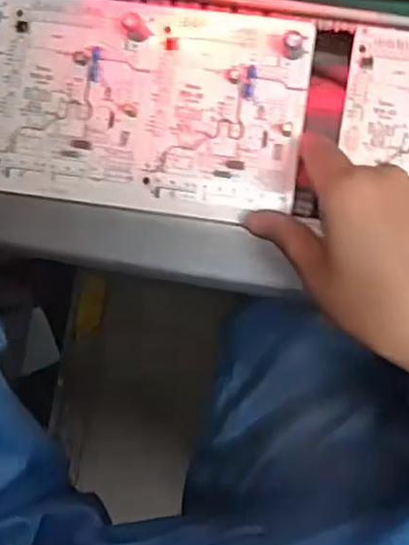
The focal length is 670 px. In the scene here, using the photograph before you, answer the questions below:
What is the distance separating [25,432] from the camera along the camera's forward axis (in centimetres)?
40.9

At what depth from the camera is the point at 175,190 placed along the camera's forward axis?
0.366 m

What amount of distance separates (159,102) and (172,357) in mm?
871

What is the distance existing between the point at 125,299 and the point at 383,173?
37.09 inches

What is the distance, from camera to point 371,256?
0.291 m

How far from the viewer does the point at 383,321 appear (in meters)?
0.294

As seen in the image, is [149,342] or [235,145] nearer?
[235,145]

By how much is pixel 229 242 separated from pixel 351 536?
0.578ft

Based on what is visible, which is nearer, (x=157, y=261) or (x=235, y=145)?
(x=235, y=145)

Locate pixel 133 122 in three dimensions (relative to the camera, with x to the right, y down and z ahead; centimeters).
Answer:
(-3.9, -8.4, 36.7)

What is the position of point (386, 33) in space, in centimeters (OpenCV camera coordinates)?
(10.6, -14.0, 37.7)

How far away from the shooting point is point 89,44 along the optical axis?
1.194 ft

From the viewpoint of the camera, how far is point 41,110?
37.4 cm

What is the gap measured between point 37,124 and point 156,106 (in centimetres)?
6.8

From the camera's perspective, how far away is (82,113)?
0.370m

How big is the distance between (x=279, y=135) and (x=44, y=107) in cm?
13.2

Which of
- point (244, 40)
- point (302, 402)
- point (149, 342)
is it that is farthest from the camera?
point (149, 342)

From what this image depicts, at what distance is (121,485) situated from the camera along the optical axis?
1.178 m

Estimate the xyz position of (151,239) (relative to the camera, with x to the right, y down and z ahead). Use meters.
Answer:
(-0.032, -0.021, 0.413)

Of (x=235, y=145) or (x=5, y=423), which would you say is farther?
(x=5, y=423)

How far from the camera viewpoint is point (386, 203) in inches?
11.51

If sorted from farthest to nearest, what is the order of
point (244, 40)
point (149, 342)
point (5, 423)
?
point (149, 342)
point (5, 423)
point (244, 40)
